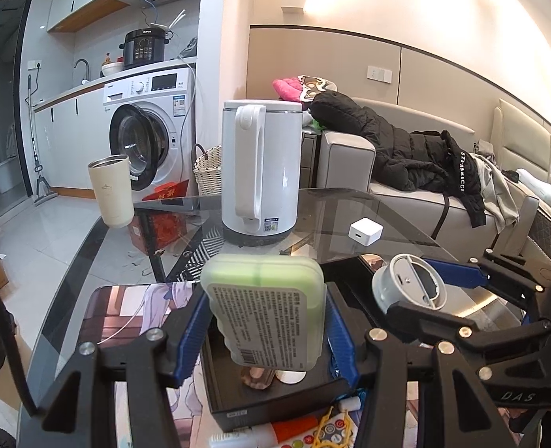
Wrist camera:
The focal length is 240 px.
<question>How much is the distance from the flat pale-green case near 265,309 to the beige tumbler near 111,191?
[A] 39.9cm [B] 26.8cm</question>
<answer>A</answer>
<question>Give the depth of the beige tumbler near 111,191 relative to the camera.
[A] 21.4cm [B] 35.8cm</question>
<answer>B</answer>
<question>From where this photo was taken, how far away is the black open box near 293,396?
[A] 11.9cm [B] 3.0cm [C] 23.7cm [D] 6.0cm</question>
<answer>A</answer>
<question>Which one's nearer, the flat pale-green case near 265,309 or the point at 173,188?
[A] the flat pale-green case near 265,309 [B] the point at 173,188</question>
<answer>A</answer>
